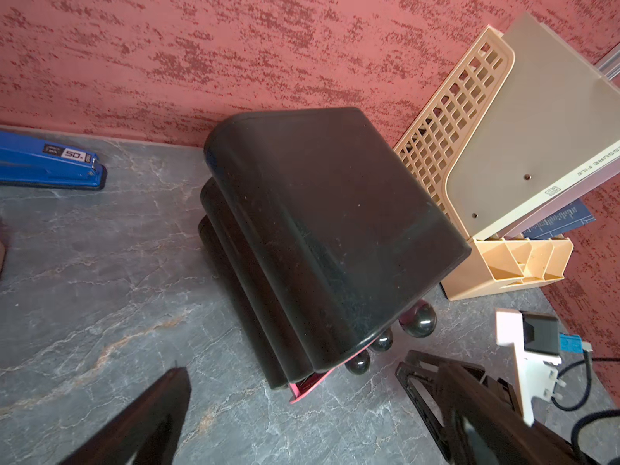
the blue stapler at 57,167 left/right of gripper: Left
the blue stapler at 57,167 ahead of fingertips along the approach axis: 0.228 metres
